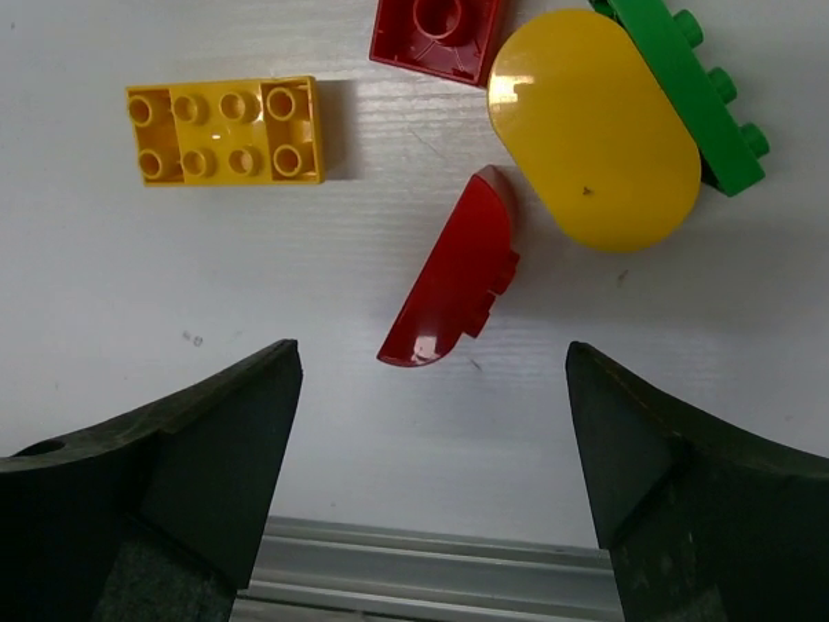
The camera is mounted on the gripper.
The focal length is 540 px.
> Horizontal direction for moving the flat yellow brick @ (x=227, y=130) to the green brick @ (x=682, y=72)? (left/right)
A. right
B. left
A. right
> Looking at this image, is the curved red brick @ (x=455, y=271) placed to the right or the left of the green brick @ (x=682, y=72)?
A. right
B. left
B. left
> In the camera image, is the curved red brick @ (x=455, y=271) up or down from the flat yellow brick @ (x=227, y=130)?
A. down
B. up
A. down
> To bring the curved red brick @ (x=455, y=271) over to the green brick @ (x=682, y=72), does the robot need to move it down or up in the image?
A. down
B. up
B. up
